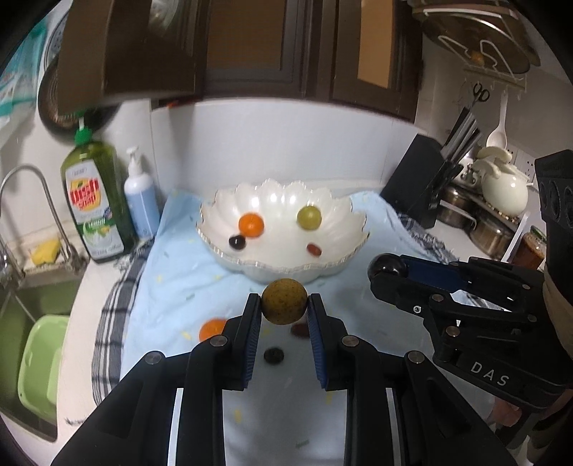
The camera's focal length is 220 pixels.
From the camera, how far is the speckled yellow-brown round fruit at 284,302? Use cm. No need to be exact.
11 centimeters.
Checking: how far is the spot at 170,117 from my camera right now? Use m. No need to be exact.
0.33 meters.
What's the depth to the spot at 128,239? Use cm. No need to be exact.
34 centimeters.
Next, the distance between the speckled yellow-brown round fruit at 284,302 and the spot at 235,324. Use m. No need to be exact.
0.03 meters.
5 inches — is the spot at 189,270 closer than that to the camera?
Nope.
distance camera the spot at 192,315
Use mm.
259 millimeters.
